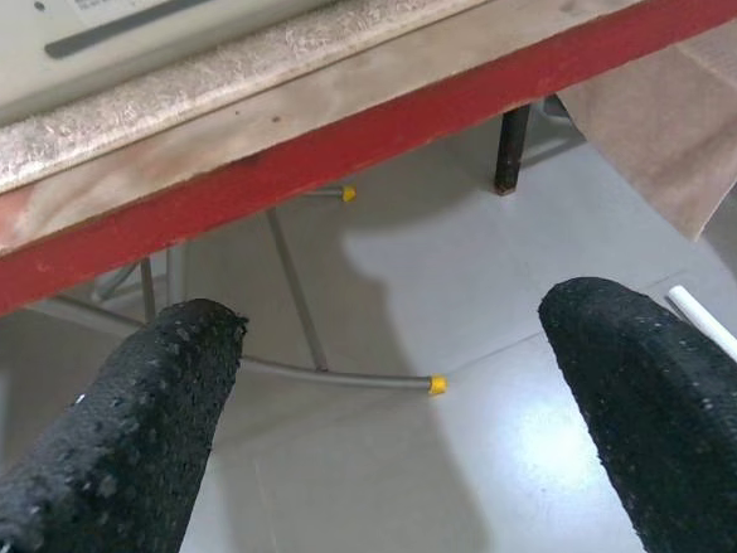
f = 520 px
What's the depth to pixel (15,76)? ~0.12 meters
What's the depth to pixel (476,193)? ~1.08 meters
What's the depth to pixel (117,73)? ~0.13 meters
